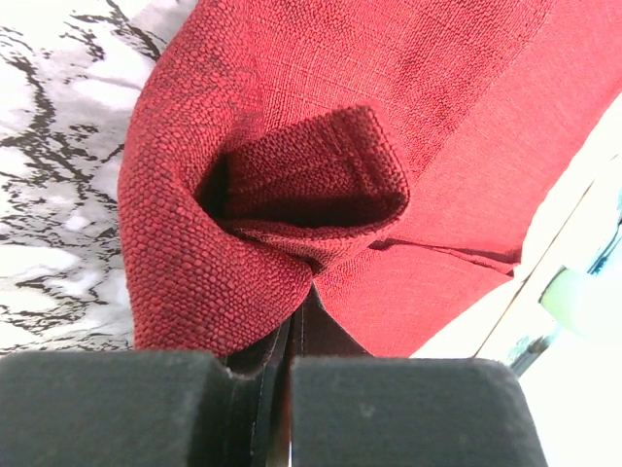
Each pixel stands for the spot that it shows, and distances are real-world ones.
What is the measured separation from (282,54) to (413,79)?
2.16 inches

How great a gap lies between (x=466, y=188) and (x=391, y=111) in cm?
8.5

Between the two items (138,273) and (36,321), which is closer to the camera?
(138,273)

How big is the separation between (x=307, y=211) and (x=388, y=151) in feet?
0.08

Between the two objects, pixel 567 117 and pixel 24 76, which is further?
pixel 567 117

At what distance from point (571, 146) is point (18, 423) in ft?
1.03

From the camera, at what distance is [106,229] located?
101mm

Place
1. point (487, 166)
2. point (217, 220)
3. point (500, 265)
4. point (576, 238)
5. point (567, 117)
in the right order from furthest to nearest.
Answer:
point (576, 238) > point (500, 265) > point (567, 117) > point (487, 166) > point (217, 220)

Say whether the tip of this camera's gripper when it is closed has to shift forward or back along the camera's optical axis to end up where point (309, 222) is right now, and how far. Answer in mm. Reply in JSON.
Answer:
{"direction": "back", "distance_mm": 53}

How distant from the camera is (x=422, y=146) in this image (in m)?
0.16

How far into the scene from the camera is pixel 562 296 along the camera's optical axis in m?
0.41

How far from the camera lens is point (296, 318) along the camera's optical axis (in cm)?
9.9

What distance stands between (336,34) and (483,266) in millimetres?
207

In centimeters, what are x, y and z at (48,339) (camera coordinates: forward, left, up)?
(10.8, 7.6, -2.9)

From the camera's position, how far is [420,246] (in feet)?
0.65

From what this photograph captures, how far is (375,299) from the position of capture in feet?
0.65

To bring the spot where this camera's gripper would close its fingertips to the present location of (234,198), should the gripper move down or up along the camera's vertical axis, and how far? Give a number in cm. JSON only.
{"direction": "up", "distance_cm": 2.9}

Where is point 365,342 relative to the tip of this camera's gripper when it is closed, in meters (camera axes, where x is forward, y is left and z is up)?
(0.074, -0.037, -0.043)

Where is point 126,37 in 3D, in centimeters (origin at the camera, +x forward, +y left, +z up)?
(8.2, 4.1, 4.4)

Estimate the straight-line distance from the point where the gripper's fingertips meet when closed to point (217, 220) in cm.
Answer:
6.0

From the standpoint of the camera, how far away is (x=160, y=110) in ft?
0.26

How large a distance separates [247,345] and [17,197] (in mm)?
62

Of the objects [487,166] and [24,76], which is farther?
[487,166]

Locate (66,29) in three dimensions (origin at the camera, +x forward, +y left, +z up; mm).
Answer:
(75, 49, 42)

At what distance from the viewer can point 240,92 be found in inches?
3.52

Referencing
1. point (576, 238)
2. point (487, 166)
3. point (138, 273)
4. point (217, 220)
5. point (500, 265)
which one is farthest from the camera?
point (576, 238)

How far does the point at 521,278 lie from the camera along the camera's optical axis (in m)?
0.37
